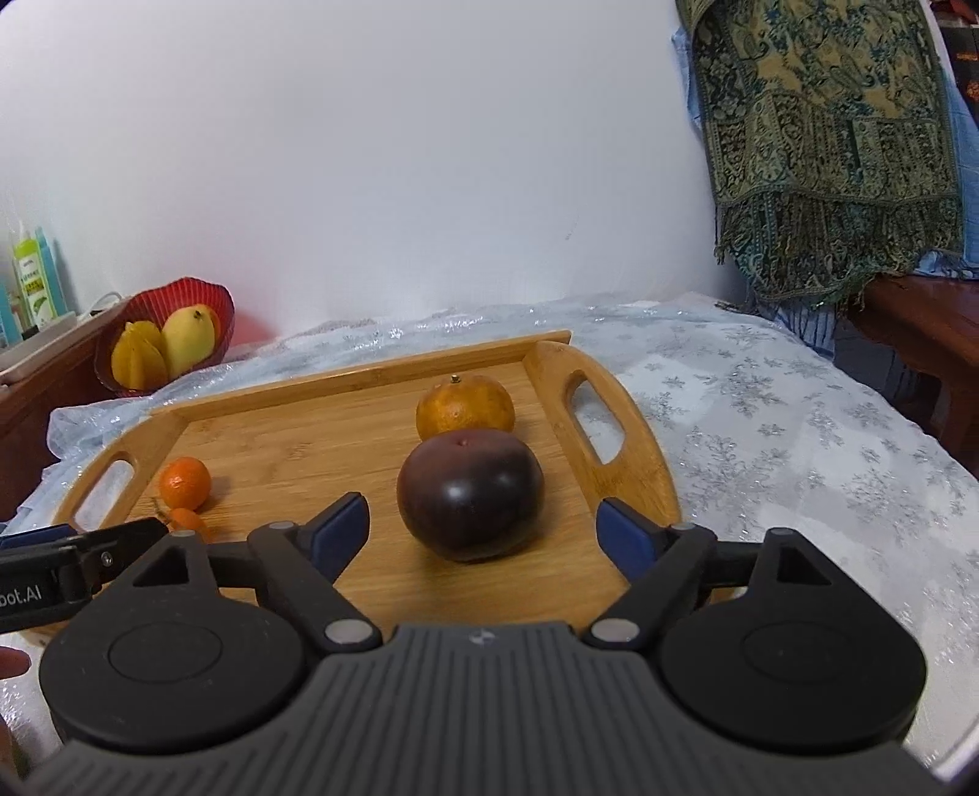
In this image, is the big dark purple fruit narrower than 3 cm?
Nope.
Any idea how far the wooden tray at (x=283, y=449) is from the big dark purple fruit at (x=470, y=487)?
17.9 cm.
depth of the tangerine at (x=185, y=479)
22.8 cm.
